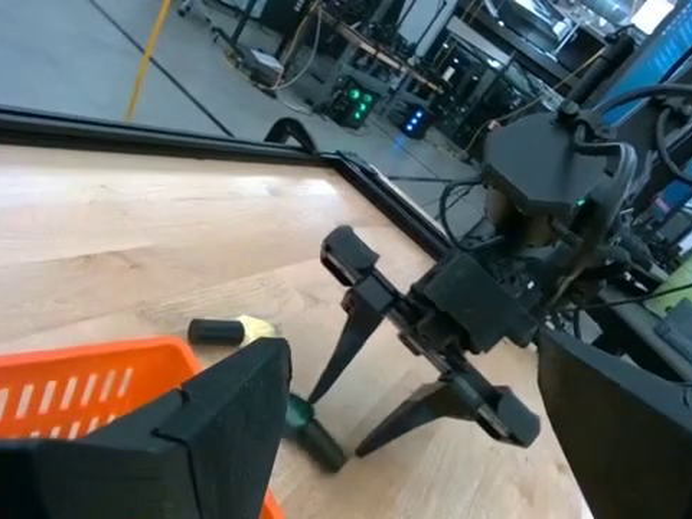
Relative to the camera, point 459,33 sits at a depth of 171.6 in.
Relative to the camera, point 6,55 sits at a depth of 82.7 in.
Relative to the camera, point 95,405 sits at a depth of 7.5 in.
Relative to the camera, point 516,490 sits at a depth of 14.0 in.
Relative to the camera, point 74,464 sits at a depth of 1.6 in.
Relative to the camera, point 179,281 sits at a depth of 12.8 in.
